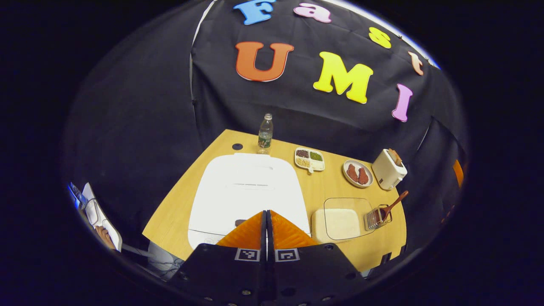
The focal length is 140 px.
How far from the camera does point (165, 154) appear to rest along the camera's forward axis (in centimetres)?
69.1

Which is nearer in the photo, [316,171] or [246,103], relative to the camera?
[316,171]

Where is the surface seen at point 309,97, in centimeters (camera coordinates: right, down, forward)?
(21.4, -35.3, 66.0)

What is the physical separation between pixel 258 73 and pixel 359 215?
0.879 m

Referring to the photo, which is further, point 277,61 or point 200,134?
point 200,134

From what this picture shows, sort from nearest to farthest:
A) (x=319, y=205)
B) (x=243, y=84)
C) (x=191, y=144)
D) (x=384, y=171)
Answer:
1. (x=319, y=205)
2. (x=384, y=171)
3. (x=243, y=84)
4. (x=191, y=144)

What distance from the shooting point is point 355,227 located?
33.3 centimetres

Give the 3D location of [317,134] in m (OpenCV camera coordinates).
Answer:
(0.285, -0.138, 0.781)

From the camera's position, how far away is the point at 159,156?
2.138ft

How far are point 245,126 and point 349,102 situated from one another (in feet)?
2.129

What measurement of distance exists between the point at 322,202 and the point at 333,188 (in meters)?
0.096

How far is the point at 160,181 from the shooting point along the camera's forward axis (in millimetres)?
710

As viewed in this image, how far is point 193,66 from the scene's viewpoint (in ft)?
1.819

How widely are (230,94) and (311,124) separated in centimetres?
51.6

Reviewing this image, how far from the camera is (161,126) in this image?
59.4 centimetres

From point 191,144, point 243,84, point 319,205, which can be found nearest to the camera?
point 319,205

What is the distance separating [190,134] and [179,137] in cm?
9.2

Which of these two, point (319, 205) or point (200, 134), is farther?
point (200, 134)

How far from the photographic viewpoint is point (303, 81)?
1.989ft

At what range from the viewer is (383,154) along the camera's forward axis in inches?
21.45

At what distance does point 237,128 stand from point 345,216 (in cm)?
77.7

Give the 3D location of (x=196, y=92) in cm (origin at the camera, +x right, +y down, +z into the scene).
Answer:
(-47.1, -45.0, 68.8)

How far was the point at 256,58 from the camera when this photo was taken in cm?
55.0
